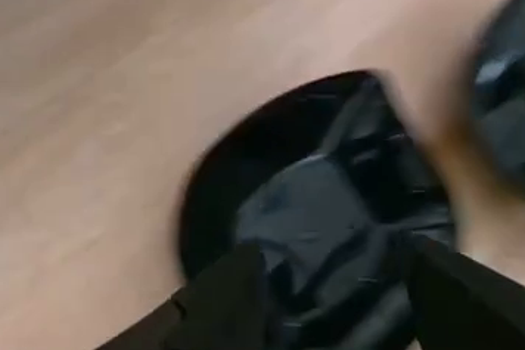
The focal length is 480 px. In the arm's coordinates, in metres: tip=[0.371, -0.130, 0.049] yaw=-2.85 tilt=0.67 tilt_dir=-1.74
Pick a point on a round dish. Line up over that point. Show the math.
Round dish: pixel (313, 238)
Spot straight below the gripper: (278, 260)
Error right in the image ≈ 0.011 m
Error up in the image ≈ 0.007 m
Image right, in the arm's axes = (cos(yaw), sin(yaw)) = (cos(-2.85), sin(-2.85)) = (-0.958, -0.287)
Image up, in the arm's axes = (-sin(yaw), cos(yaw)) = (0.287, -0.958)
Move = error right × image right + error up × image up = 0.011 × (-0.958, -0.287) + 0.007 × (0.287, -0.958) = (-0.009, -0.010) m
Goal = tip + move = (0.371, -0.130) + (-0.009, -0.010) = (0.362, -0.140) m
Distance to move = √((-0.009)² + (-0.010)²) = 0.013 m
Already lined up (within 0.02 m)? 0.013 < 0.02, so yes
